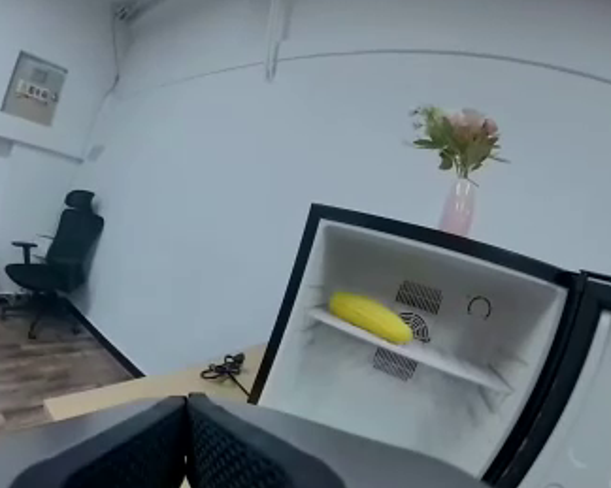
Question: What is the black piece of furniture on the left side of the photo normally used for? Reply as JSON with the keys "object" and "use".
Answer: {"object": "office chair", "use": "sitting on, usually at a desk"}

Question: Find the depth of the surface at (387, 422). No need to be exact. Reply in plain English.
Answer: 0.6 metres or so.

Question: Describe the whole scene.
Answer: A small fridge stands open against a plain pale wall, with a long yellow item on its shelf and a pink vase of flowers on top. A black cable lies on a light wooden surface beside it, and a black office chair stands on a wood-look floor at the left. The dark jaws of a gripper show at the bottom of the view.

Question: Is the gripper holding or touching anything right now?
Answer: No, nothing that can be seen.

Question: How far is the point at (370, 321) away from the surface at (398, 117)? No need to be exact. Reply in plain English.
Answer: It's about 1.0 metres.

